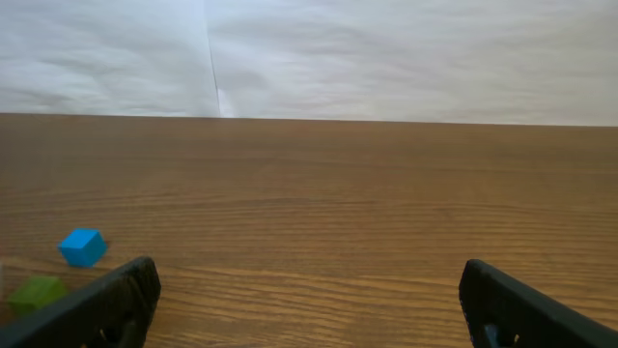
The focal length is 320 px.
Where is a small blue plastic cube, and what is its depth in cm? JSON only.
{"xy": [82, 247], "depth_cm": 31.0}
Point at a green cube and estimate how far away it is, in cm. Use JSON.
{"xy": [43, 289], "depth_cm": 26.4}
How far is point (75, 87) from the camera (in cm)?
64.3
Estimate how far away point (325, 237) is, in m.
0.359
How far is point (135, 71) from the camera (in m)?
0.613
